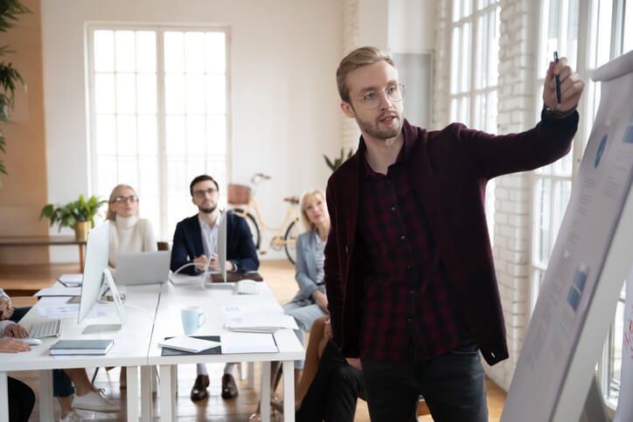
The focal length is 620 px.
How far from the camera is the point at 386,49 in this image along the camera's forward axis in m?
5.86

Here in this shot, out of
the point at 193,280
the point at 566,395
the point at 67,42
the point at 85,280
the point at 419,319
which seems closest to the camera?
the point at 566,395

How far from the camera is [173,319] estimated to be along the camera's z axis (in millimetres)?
2713

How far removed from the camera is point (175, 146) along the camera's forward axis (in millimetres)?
8078

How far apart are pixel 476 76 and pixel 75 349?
3231 millimetres

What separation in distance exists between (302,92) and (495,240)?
4771 millimetres

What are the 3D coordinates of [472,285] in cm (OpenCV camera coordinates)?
(39, 19, 157)

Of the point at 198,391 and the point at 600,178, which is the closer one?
the point at 600,178

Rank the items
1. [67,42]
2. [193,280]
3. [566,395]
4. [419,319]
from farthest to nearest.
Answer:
[67,42] > [193,280] > [419,319] > [566,395]

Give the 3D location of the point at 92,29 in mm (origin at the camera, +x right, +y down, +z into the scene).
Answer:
(-2790, -2262, 7762)

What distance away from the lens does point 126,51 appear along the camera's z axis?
310 inches

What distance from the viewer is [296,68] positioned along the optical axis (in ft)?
26.3

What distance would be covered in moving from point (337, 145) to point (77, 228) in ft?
11.1

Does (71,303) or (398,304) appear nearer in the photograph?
(398,304)

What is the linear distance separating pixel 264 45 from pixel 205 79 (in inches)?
34.3

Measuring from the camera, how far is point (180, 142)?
8.09m

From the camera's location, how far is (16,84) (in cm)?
757

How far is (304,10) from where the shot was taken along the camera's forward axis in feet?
26.1

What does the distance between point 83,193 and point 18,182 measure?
30.2 inches

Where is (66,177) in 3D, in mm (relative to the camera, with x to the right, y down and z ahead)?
(-3105, -413, 7762)

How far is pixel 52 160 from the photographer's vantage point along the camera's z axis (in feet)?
25.4

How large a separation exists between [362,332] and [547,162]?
2.29 ft

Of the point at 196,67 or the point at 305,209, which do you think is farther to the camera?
the point at 196,67
